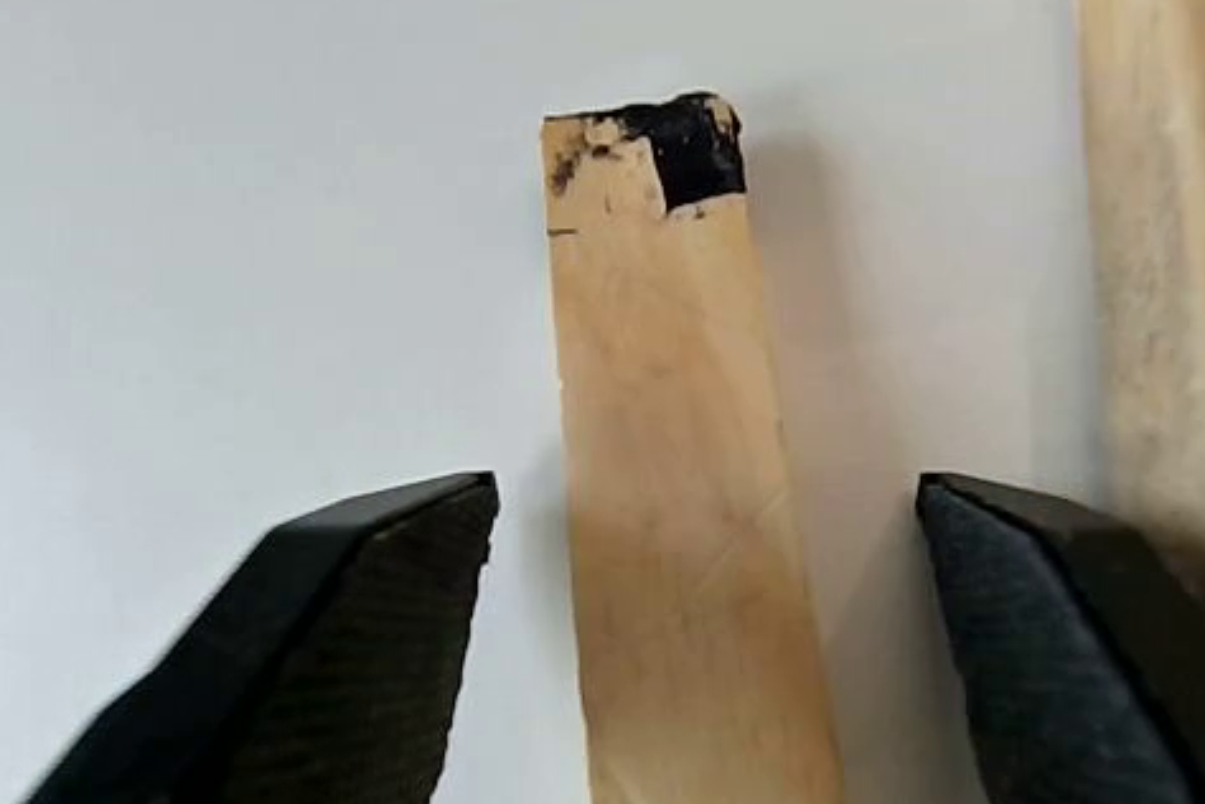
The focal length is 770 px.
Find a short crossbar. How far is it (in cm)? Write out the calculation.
Pixel: (674, 543)
Edges: (573, 572), (795, 544)
Span in the image = sqrt((795 - 573)^2 + (572 - 544)^2) = 224 px
Physical span: about 2.5 cm
Distance = focal length * physical span / span in the image = 770 * 2.5 / 224 = 8.6 cm
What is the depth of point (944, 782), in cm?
9.3
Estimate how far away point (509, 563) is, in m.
0.104
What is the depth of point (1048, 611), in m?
0.067
